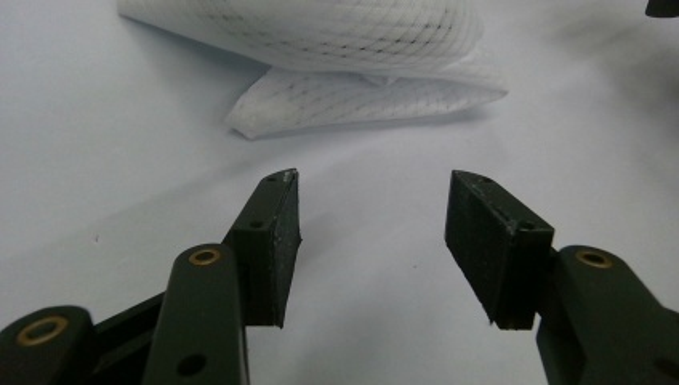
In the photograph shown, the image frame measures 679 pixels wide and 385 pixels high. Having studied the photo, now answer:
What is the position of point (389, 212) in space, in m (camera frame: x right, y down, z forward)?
(0.022, 0.008, 0.150)

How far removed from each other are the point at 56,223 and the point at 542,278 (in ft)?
0.464

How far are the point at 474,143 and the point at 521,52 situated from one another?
0.302 feet

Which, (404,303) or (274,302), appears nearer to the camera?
(274,302)

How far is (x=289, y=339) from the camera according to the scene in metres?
0.119

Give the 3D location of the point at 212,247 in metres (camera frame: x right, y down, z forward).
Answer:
(-0.026, 0.011, 0.072)

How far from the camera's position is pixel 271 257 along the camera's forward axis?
2.85 inches

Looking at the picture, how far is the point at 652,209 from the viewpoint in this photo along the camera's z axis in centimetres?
20.0

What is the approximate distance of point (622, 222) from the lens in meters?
0.189

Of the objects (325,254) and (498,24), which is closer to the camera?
(325,254)

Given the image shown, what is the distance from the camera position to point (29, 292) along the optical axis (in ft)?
0.339

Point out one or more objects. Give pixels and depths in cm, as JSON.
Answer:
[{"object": "cloth", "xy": [351, 63], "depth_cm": 13.6}]

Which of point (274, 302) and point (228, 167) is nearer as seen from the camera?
point (274, 302)

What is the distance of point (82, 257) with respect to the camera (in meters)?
0.111

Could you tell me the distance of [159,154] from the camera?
0.132m

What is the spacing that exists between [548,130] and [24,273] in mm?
245

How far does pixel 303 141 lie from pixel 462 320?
0.325 ft

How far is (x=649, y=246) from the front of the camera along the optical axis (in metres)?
0.188
